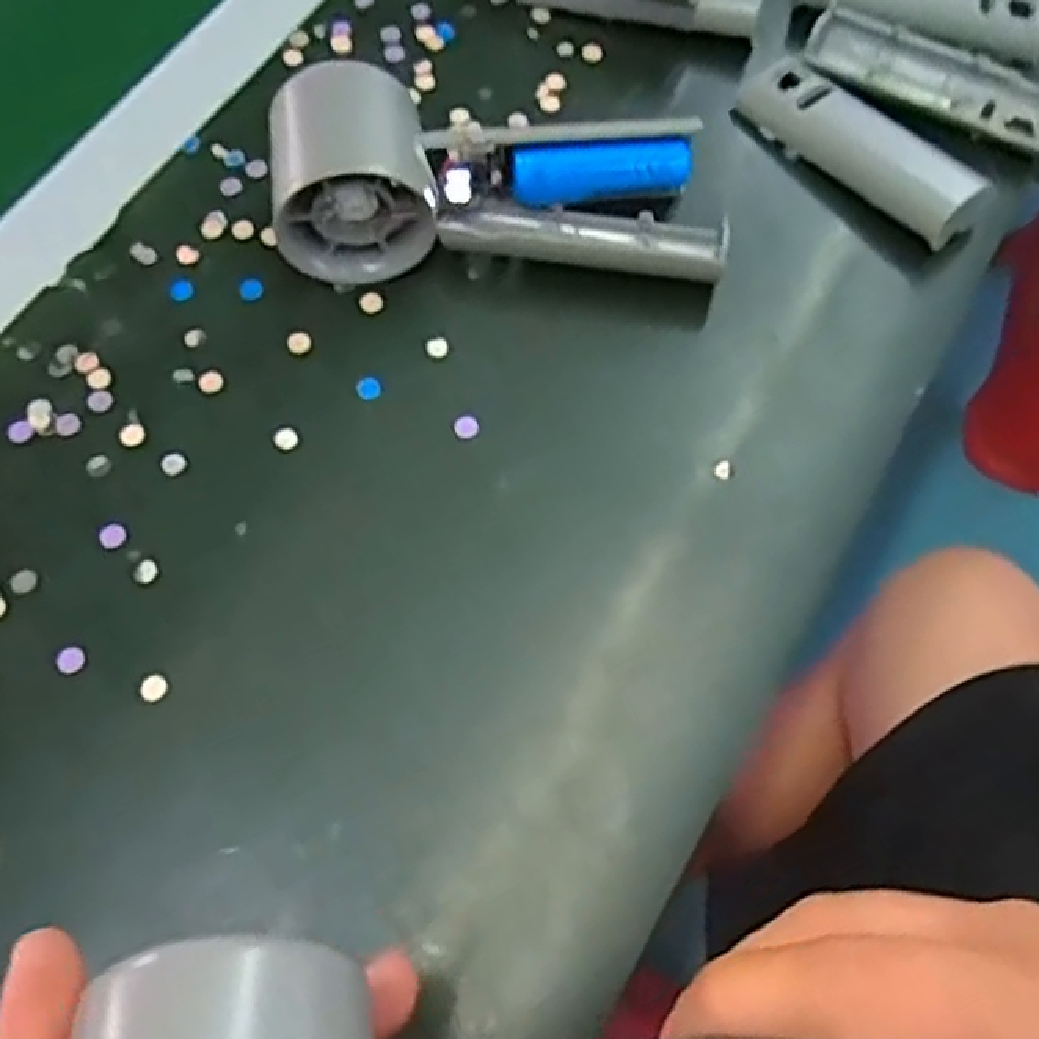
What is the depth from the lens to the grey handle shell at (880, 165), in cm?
40.1
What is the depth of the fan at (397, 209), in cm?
37.8
